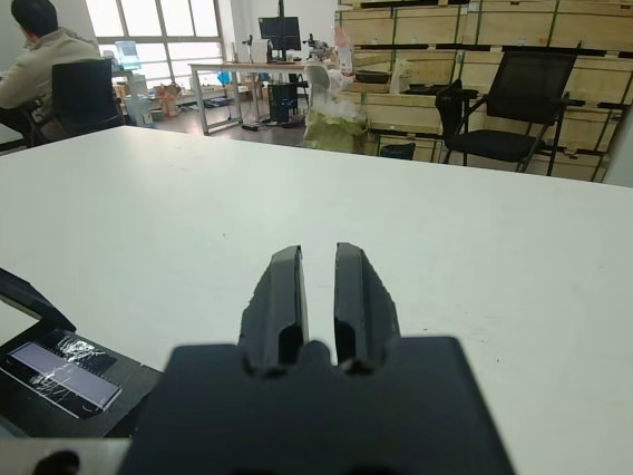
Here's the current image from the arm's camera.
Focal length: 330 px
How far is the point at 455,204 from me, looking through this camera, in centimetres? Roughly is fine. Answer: 43 centimetres or so.
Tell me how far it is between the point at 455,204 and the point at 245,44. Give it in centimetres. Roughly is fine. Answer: Approximately 440 centimetres.
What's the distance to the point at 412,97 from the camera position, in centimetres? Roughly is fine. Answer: Looks like 245 centimetres.
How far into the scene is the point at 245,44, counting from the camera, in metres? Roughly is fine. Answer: Somewhere near 4.10 metres.
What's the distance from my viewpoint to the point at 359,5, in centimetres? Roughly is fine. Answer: The depth is 282 centimetres.
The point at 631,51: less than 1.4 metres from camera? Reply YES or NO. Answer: NO
